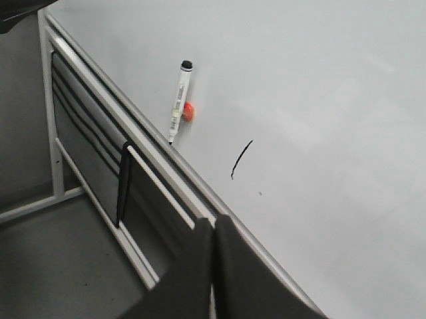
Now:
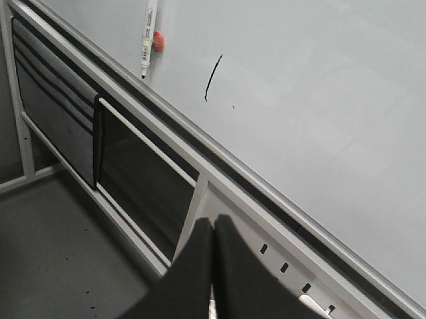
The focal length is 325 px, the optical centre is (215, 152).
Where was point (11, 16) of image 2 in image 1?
[52, 50]
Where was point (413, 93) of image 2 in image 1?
out of view
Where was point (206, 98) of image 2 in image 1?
[232, 176]
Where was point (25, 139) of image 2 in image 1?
[57, 162]
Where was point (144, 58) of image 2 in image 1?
[173, 128]
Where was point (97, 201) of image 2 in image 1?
[118, 238]
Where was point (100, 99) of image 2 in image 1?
[128, 147]
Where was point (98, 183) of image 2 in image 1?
[120, 222]
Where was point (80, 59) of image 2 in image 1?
[112, 107]
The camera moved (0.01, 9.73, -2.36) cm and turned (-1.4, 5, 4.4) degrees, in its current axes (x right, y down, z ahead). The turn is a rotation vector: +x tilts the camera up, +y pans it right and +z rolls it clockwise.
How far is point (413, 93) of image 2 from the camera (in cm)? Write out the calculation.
In image 1: out of view, so can't triangulate
Estimated depth ≈ 29.1 cm
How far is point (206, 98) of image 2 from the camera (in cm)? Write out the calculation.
In image 1: (232, 176)
Lens distortion: small
With the camera's turn undone = (232, 176) rotated by (1.4, -5, -4.4) degrees = (205, 168)
Parallax in y = 168 − 98 = 70 px
Pixels from centre = 168 − 152 = 16 px
Depth = (focal length × move down − pixels from centre × move ahead) ÷ parallax = (325 × 9.73 − 16 × (-2.36)) ÷ 70 = (3162.25 − (-37.76)) ÷ 70 = 3200.01 ÷ 70 = 45.7 cm
